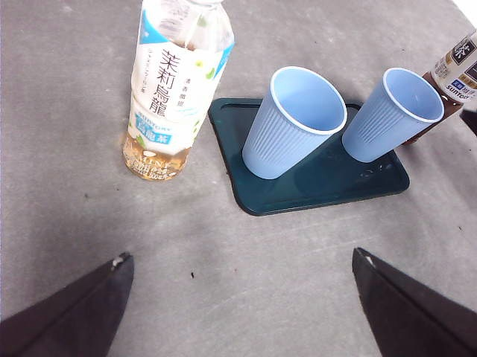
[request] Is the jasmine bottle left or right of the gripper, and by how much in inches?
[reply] left: 1.9 inches
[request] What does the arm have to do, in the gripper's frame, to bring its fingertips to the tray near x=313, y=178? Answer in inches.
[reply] right: 3.4 inches, down: 3.0 inches and forward: 11.5 inches
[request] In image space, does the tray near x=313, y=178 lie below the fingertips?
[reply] no
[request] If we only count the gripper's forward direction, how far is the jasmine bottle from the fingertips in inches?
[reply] approx. 5.3 inches
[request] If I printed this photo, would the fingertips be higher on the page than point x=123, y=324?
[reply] yes
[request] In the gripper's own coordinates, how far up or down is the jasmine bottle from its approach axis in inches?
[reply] up: 2.0 inches
